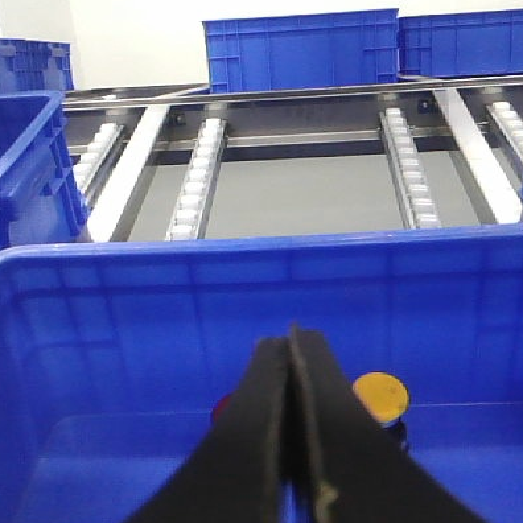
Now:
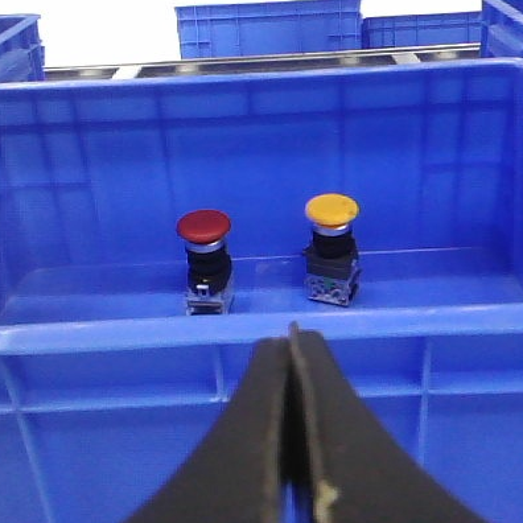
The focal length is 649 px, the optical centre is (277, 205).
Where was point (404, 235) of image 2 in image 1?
[455, 390]
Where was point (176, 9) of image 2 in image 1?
[203, 23]
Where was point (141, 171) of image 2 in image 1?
[173, 330]
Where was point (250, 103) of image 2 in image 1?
[289, 269]
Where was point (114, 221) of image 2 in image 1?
[145, 375]
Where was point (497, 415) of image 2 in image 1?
out of view
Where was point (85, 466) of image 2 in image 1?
out of view
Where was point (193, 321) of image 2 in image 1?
out of view
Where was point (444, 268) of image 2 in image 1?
[498, 433]
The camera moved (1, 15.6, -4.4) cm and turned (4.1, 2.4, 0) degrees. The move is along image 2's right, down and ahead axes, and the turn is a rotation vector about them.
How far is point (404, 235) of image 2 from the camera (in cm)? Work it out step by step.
Same point in image 1: (455, 390)
Lens distortion: small
With the camera's turn undone = (455, 390) rotated by (-4.1, -2.4, 0) degrees = (430, 439)
Parallax in y = 439 - 235 = 204 px
Pixels from centre = 439 - 205 = 234 px
Depth = (focal length · move down - pixels from centre · move ahead) / parallax = (649 · 15.6 - 234 · (-4.4)) / 204 = (10124.4 - (-1029.6)) / 204 = 11154 / 204 = 54.7 cm
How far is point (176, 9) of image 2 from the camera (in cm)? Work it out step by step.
Same point in image 1: (203, 23)
Lens distortion: small
With the camera's turn undone = (203, 23) rotated by (-4.1, -2.4, 0) degrees = (177, 71)
Parallax in y = 71 - 9 = 62 px
Pixels from centre = 71 - 205 = -134 px
Depth = (focal length · move down - pixels from centre · move ahead) / parallax = (649 · 15.6 - (-134) · (-4.4)) / 62 = (10124.4 - 589.6) / 62 = 9534.8 / 62 = 153.8 cm
